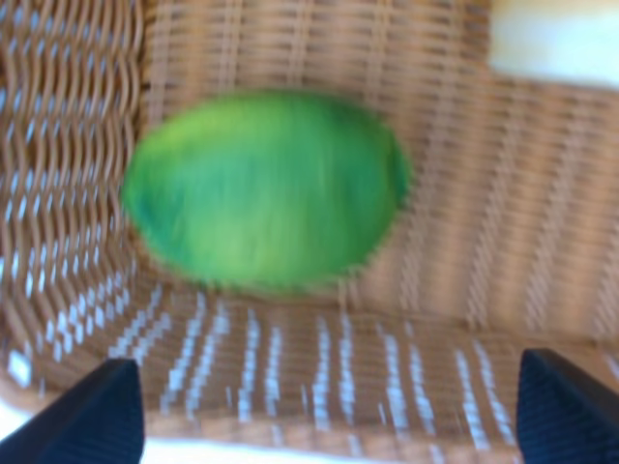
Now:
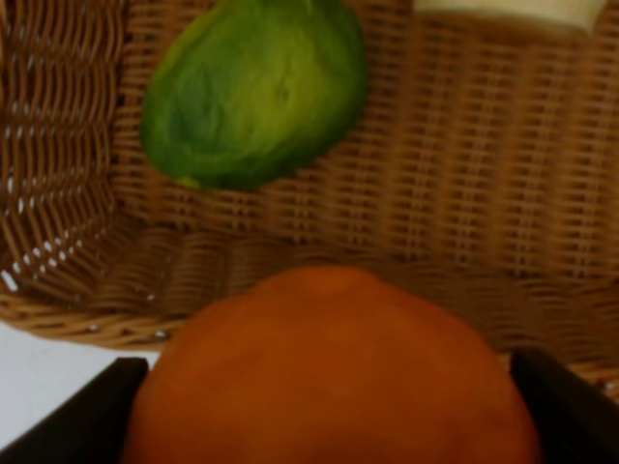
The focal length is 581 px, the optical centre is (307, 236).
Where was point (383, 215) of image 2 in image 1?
[442, 276]
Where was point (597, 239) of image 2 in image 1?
out of view
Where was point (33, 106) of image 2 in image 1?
[39, 172]
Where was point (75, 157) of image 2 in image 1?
[91, 219]
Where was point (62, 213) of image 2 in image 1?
[77, 286]
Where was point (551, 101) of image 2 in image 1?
out of view
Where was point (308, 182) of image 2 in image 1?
hidden
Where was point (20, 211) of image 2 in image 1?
[28, 294]
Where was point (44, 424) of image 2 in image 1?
on the gripper
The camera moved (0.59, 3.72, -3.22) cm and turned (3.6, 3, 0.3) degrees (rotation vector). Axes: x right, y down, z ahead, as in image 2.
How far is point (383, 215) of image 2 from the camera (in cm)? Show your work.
Match in image 1: (442, 276)
Lens distortion: small
With the camera's turn undone = (442, 276) rotated by (-3.6, -3, -0.3) degrees = (411, 312)
Shift in y = 312 - 215 = 97 px
Pixels from centre = 312 - 236 = 76 px
Depth = (focal length * move down - pixels from centre * move ahead) / shift = (581 * 3.72 - 76 * (-3.22)) / 97 = (2161.32 - (-244.72)) / 97 = 2406.04 / 97 = 24.8 cm
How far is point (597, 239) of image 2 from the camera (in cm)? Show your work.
Match in image 1: out of view, so can't triangulate
Estimated depth ~ 25.2 cm
